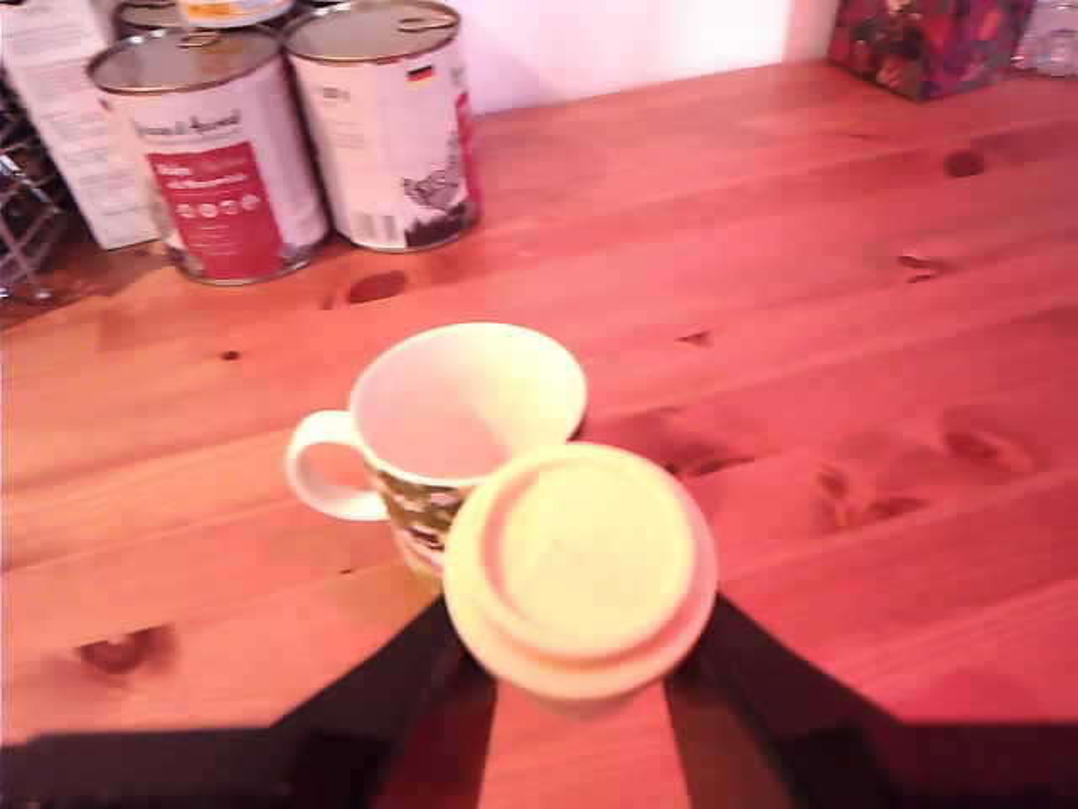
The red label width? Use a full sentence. The real width of the red label is roughly 2.1 inches.
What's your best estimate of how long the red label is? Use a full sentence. The span of the red label along its longest direction is 3.0 inches.
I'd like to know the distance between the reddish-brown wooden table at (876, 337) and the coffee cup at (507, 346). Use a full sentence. Measured point to point, the reddish-brown wooden table and the coffee cup are 9.0 inches apart.
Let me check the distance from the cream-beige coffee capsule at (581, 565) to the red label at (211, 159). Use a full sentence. In the real scene, the cream-beige coffee capsule and the red label are separated by 15.7 inches, point to point.
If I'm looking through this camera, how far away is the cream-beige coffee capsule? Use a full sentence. Looking through the camera, the cream-beige coffee capsule is about 3.7 inches away.
